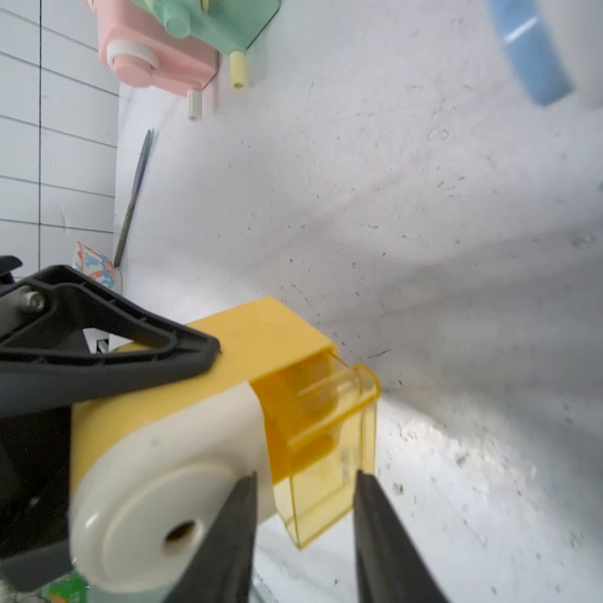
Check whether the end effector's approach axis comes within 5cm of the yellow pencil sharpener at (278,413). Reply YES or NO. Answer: YES
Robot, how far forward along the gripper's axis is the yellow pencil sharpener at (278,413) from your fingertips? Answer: Approximately 0.4in.
